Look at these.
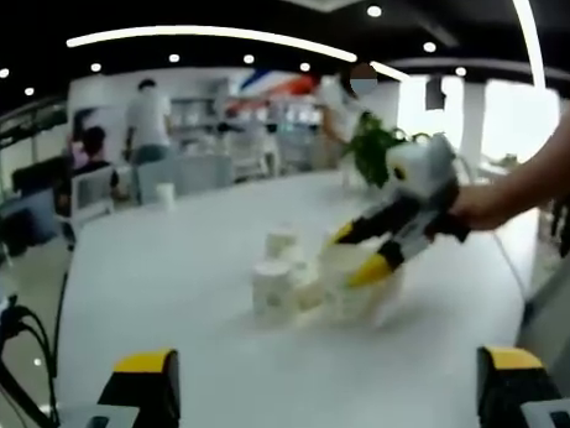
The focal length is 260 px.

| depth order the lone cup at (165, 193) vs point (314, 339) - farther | The lone cup at (165, 193). |
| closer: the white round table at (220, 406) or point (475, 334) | The white round table at (220, 406). |
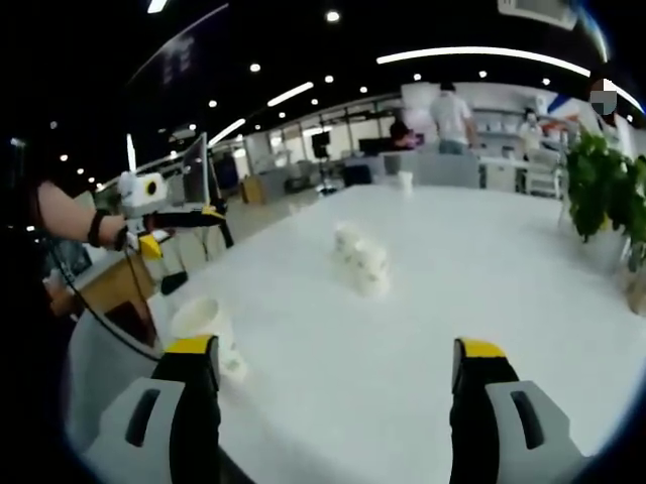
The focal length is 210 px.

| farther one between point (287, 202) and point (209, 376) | Point (287, 202). |
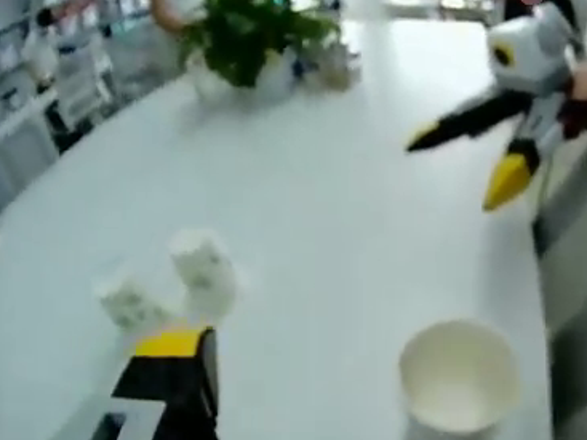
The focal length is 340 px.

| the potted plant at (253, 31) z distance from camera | 637 millimetres. |
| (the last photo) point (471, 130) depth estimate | 314 millimetres. |
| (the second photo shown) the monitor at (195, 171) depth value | 596 millimetres. |
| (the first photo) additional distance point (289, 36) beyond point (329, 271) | 3638 millimetres. |
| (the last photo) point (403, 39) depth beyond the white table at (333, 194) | 722 millimetres. |
